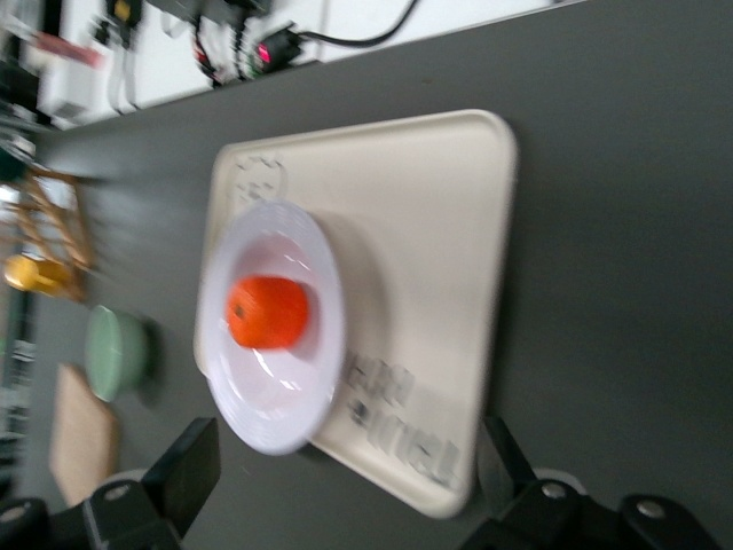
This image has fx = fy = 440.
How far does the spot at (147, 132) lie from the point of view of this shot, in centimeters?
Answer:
Close to 73.2 cm.
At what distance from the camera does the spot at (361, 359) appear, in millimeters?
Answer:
It's about 352 mm away.
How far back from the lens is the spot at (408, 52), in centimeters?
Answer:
Roughly 34.1 cm.
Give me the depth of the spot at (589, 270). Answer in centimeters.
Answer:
It's about 24.1 cm away.
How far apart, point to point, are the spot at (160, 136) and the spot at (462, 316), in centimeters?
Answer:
Approximately 61.0 cm.
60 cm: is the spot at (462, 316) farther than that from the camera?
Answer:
no
